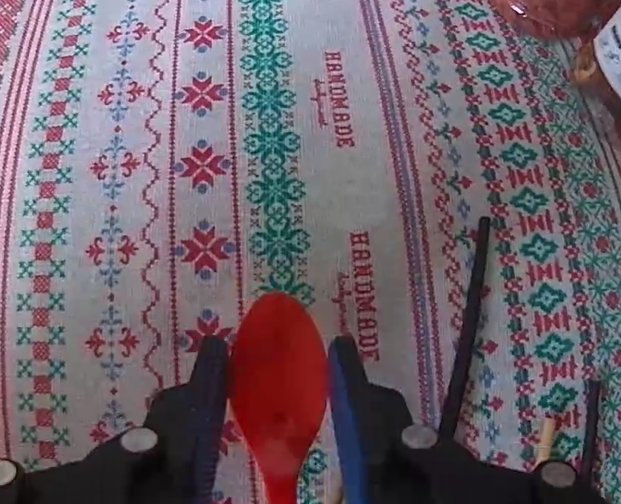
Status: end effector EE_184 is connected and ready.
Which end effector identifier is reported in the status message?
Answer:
The reported end effector identifier is EE_184.
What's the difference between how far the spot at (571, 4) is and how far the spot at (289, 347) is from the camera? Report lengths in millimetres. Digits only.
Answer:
25
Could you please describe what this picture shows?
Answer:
A dark gripper is positioned around a red spoon above a patterned cloth, with dark and light sticks and partly visible items near the edges.
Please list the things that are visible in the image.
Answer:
Red spoon, dark gripper, thin sticks, patterned cloth, partly visible items
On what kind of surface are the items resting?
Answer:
A patterned, embroidery-style cloth
